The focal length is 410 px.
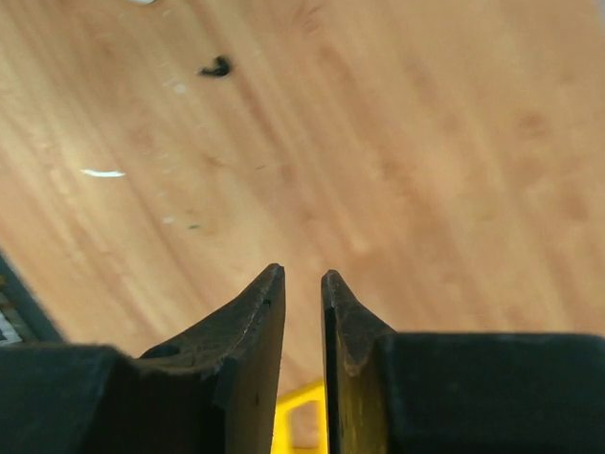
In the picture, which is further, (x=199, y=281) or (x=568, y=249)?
(x=568, y=249)

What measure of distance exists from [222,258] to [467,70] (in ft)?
1.117

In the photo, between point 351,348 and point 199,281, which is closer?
point 351,348

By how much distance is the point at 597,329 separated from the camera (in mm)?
526

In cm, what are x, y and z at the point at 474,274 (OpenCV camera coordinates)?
(20.5, 5.6, 48.0)

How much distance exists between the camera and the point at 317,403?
44.9cm

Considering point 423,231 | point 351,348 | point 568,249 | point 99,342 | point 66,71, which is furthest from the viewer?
point 568,249

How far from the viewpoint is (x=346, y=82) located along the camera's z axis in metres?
0.428

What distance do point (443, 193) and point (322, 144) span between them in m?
0.152

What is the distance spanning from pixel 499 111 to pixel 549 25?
0.123 metres

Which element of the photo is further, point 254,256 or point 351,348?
point 254,256

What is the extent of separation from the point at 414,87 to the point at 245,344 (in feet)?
1.391

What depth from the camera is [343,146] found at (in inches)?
17.07

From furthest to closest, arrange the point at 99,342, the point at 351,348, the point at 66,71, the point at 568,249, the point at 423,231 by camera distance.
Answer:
the point at 568,249 → the point at 423,231 → the point at 99,342 → the point at 66,71 → the point at 351,348

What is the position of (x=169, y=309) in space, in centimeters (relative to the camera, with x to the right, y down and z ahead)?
(-13.1, 8.2, 41.3)

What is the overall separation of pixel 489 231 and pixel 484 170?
0.073m

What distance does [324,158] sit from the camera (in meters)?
0.431

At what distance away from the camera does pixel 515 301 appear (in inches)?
19.51

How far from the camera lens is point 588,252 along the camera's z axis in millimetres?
511

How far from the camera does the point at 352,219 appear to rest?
44.3 cm

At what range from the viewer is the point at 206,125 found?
1.325ft

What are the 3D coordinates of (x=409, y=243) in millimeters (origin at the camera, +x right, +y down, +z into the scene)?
(121, 19, 459)

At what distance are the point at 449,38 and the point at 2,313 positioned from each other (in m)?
0.528
